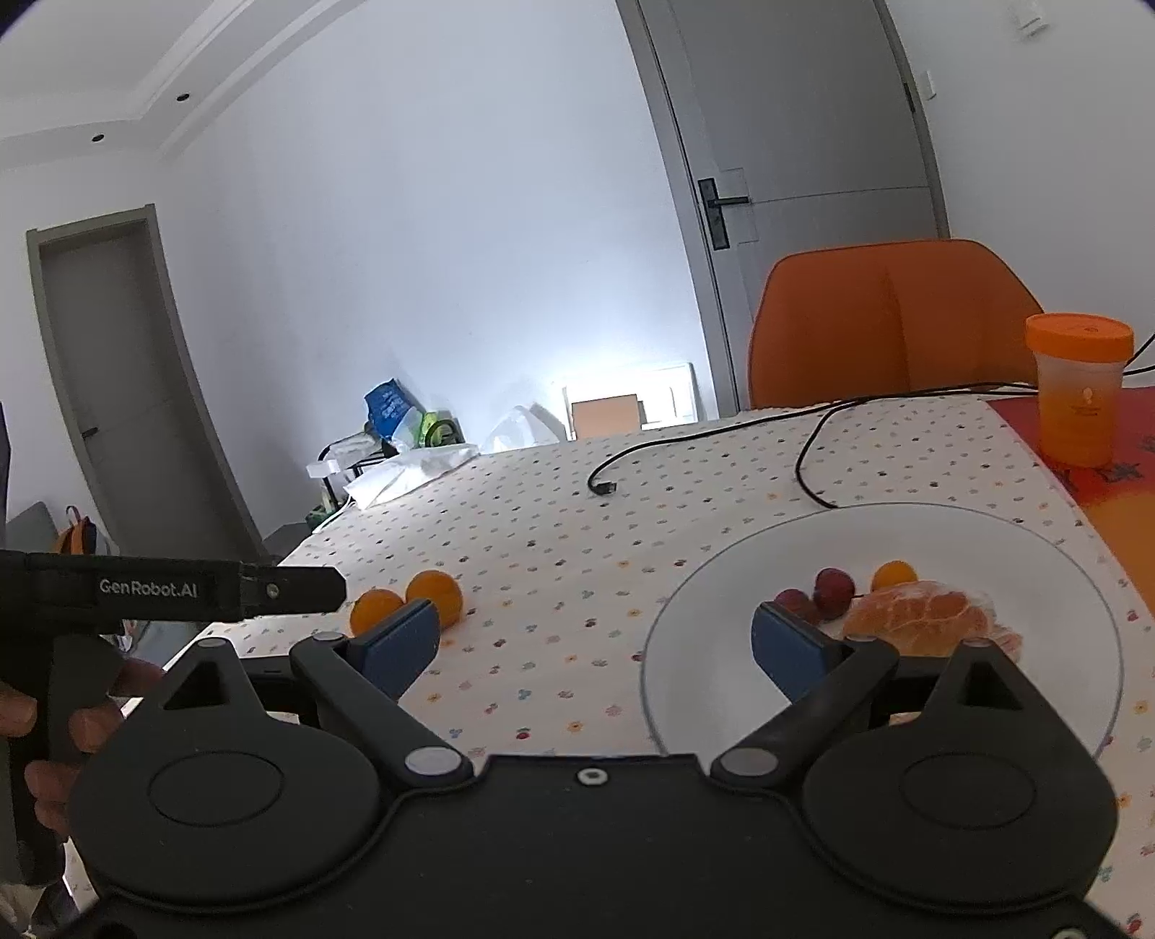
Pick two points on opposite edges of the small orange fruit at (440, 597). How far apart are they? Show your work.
Actual span ≈ 3.9 cm
Opposite edges: (413, 577), (461, 613)
Span in the image = √((461 - 413)² + (613 - 577)²) = 60 px
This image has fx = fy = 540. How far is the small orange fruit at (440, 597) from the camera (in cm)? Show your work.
Distance from the camera = focal length · actual span / span in the image = 540 · 3.9 / 60 = 35.1 cm
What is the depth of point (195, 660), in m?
0.070
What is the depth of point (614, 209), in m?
1.600
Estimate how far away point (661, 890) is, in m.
0.038
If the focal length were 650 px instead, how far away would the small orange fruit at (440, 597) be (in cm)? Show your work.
Distance from the camera = focal length · actual span / span in the image = 650 · 3.9 / 60 = 42.2 cm
